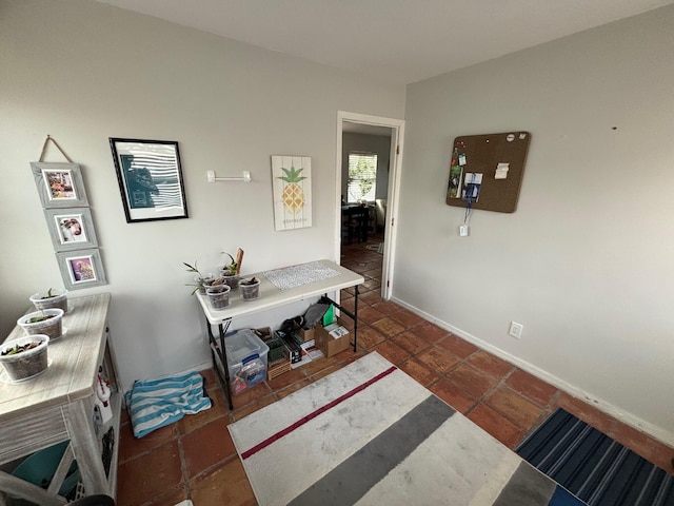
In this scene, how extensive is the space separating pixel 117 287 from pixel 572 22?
321cm

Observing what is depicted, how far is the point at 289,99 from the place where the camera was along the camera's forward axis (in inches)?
83.2

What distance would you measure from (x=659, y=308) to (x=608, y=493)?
1.08m

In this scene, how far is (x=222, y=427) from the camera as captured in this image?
5.58 ft

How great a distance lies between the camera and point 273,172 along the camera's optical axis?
215 cm

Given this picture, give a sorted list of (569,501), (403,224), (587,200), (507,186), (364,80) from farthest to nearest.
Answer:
(403,224) → (364,80) → (507,186) → (587,200) → (569,501)

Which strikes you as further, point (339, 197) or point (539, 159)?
point (339, 197)

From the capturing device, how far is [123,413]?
1.79 metres

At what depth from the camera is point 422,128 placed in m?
2.66

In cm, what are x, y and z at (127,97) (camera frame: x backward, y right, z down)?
(-156, -123, -91)

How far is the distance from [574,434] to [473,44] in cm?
266

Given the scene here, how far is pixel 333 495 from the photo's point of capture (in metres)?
1.34

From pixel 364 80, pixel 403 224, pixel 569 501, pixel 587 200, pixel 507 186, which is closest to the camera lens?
pixel 569 501

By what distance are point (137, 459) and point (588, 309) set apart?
300cm

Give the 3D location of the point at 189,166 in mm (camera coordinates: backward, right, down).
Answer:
(-1814, -1008, -592)

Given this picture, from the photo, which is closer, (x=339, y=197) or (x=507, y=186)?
(x=507, y=186)

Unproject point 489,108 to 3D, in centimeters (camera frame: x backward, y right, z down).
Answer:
(-214, 122, -116)

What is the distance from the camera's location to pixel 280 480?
4.63 feet

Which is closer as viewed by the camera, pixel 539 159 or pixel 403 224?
pixel 539 159

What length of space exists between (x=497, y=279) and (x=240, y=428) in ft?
7.43

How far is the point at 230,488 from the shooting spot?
1.37 m

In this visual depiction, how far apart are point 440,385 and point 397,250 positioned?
1554 mm

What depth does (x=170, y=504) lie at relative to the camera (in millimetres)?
1310
